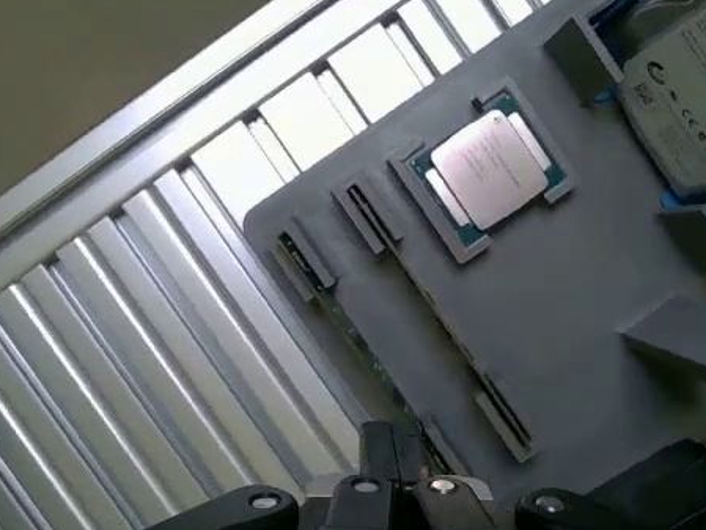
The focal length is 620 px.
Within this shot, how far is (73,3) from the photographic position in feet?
3.643

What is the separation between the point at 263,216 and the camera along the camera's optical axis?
28.9 centimetres

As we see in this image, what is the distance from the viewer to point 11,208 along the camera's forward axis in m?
0.294

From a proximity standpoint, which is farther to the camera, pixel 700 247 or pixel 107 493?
pixel 107 493

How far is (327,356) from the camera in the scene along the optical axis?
29.7cm

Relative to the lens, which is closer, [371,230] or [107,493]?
[371,230]

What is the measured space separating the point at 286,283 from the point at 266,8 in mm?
130

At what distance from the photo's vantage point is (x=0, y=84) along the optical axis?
3.658ft

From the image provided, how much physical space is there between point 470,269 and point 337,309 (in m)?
0.065

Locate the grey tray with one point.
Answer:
(563, 299)

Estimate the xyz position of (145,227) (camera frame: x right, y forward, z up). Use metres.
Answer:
(-0.101, 0.297, 0.018)

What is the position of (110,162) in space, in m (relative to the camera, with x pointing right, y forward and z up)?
(-0.119, 0.300, 0.050)

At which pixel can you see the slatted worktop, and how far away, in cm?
(125, 340), 30.0 cm

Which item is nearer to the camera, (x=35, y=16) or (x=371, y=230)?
(x=371, y=230)

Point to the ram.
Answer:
[340,323]

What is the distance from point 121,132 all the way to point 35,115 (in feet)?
3.176

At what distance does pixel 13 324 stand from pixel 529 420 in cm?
24.9

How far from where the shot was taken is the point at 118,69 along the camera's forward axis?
110.7 cm

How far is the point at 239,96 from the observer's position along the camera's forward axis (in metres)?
0.294

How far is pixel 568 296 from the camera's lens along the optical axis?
0.288 metres
